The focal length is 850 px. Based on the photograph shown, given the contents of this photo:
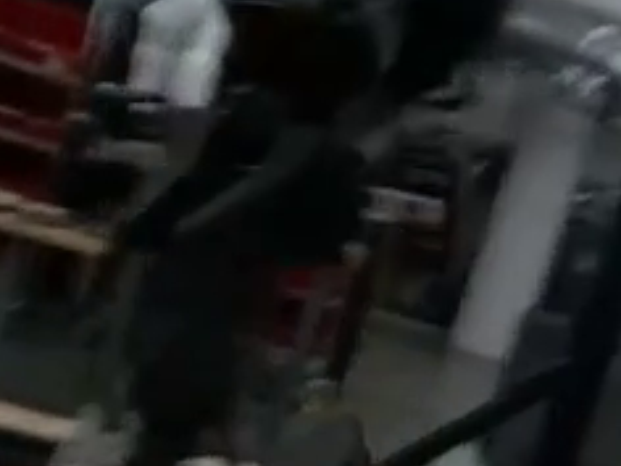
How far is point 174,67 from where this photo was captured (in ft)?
9.09

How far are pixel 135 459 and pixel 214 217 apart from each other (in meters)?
0.48

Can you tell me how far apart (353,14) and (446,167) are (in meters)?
0.07

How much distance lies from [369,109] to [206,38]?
2.44m

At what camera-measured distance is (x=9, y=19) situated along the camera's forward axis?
4004 mm

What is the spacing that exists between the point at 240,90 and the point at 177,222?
74 millimetres

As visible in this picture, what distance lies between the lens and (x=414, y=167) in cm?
36.8

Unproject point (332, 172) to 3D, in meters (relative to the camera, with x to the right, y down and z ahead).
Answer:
(0.011, -0.024, 0.358)

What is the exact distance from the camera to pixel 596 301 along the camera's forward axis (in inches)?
30.79

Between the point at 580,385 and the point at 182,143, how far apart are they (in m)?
0.54

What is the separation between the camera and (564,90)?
5.41 metres

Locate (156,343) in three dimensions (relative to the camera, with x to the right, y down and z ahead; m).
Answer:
(-0.126, 0.094, 0.741)

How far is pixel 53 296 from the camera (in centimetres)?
399.0

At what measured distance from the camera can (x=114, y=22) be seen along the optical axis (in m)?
4.05

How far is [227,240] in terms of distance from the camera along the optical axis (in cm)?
35.5

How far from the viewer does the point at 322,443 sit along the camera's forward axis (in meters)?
0.09

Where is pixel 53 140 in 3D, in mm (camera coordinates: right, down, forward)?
(-1060, -377, 3865)
